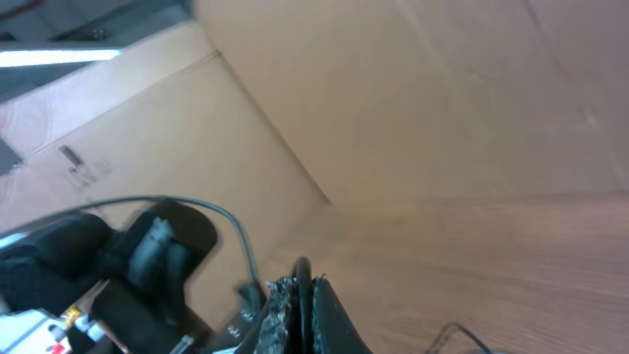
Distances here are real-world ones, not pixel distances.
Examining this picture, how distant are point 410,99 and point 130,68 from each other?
35.32 inches

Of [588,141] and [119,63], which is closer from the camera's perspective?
[588,141]

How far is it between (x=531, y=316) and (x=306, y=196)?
90.5 centimetres

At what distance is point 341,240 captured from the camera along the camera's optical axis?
82.7 cm

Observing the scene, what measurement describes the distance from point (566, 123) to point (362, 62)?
31.9cm

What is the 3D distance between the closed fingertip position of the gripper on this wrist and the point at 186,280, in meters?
0.213

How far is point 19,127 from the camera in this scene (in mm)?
881

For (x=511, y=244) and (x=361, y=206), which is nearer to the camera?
(x=511, y=244)

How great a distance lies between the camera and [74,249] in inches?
10.35

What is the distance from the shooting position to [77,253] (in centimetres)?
26.3

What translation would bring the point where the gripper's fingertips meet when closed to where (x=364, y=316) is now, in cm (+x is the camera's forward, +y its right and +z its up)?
(43.9, 8.8, -20.1)

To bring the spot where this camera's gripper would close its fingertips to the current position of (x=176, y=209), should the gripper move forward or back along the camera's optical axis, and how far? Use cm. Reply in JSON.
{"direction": "forward", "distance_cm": 19.4}

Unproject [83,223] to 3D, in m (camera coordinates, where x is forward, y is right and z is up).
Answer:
(0.283, -0.204, -0.043)

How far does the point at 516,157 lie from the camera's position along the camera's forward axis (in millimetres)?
470

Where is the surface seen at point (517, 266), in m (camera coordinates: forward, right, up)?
(0.417, 0.272, -0.121)

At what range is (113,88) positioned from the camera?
0.977 meters

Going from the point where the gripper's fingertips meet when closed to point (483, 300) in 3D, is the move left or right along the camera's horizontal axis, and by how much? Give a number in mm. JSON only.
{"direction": "right", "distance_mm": 222}

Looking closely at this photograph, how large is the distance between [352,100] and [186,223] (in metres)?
0.466

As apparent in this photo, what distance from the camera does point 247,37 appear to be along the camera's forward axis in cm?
79.6

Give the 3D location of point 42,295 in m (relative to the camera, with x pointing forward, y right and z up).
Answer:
(0.243, -0.207, -0.092)

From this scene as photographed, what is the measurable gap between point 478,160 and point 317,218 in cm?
63.9

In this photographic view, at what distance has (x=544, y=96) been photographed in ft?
1.288

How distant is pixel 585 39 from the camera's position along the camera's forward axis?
1.087 ft

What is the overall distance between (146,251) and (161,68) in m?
0.950

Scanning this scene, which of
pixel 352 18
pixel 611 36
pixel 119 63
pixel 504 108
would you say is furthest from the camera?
pixel 119 63

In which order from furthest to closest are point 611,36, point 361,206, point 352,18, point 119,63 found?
1. point 119,63
2. point 361,206
3. point 352,18
4. point 611,36

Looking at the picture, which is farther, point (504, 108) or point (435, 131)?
point (435, 131)
